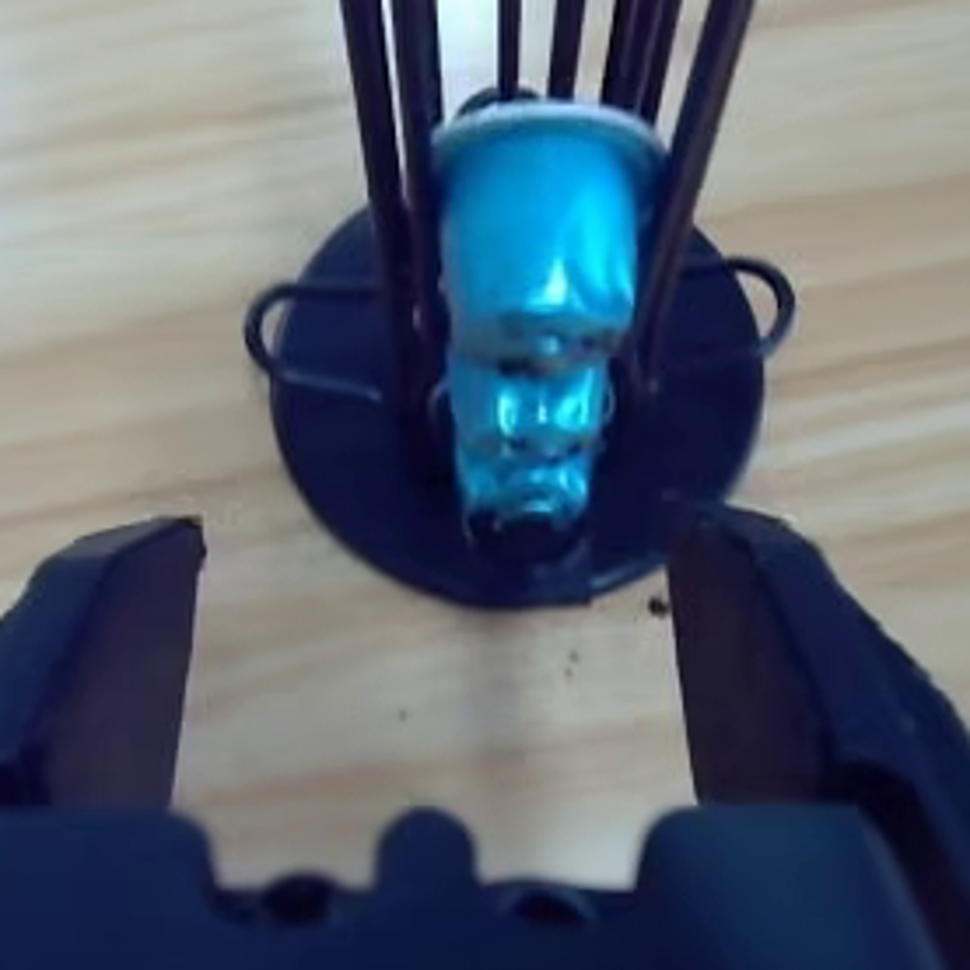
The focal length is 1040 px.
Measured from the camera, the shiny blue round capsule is 13 centimeters away.
